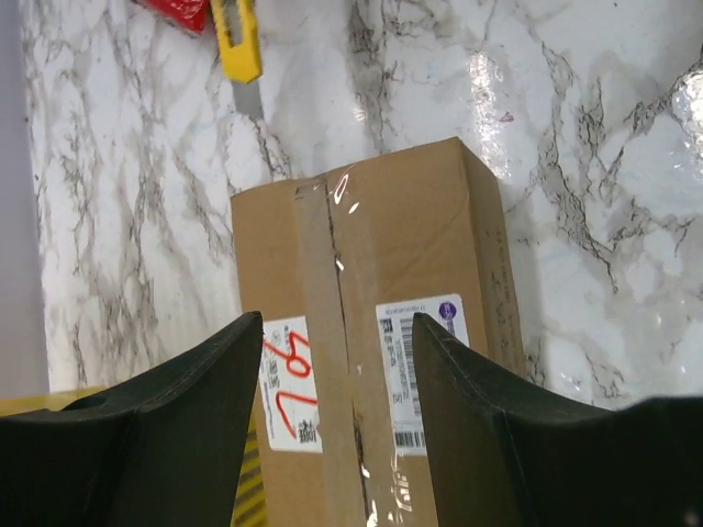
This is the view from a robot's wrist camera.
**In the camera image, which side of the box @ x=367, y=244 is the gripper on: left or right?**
left

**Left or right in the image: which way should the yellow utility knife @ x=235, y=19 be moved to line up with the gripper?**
right

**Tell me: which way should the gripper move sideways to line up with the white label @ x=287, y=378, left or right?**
left

